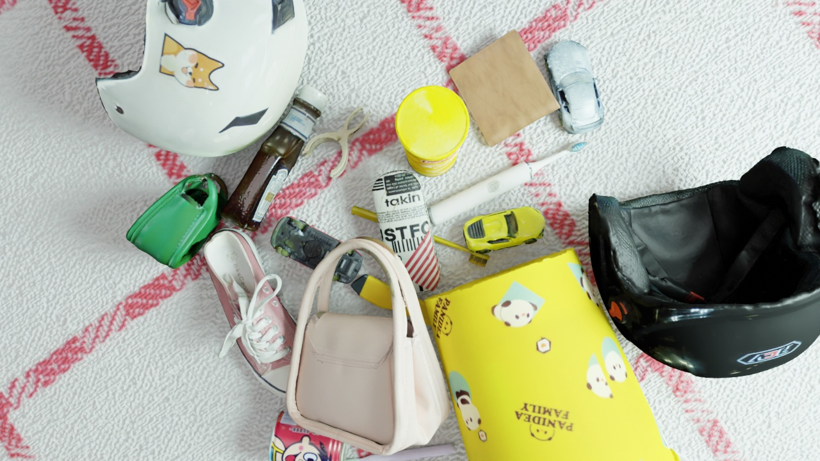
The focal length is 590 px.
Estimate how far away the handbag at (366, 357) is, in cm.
68.3
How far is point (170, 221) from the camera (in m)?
0.686
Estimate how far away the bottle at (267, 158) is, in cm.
73.9
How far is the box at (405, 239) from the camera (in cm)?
73.5
